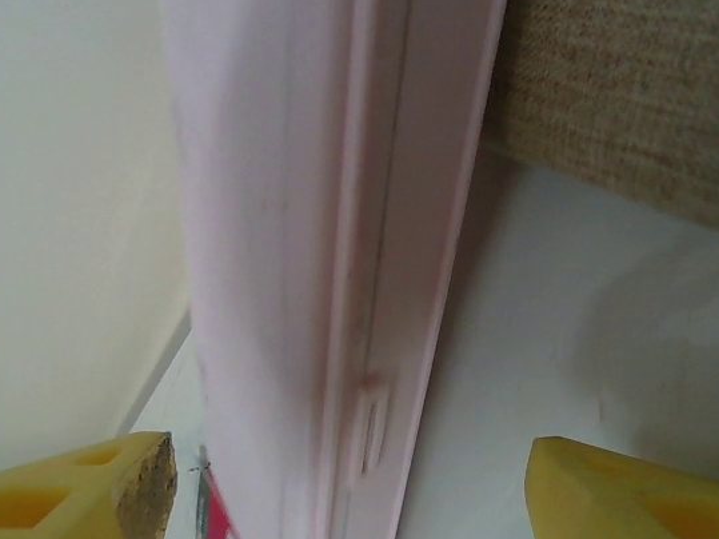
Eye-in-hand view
Pixel (648,243) appears at a camera distance of 9.5cm.
The distance from the camera to pixel (260,418) is 11.9cm.
A straight line from pixel (588,524) to pixel (260,418) would be 7.1cm long.
Measured in 3D, the distance from pixel (648,243) to pixel (347,394) is 6.1cm.
The distance from the camera to pixel (12,510) comes out to 7.0cm.
Of pixel (123,182) and pixel (588,524), the one nearer the lens is pixel (588,524).
The depth at pixel (347,394) is 9.2cm.
Looking through the camera, pixel (650,372) is about 9.5cm away.
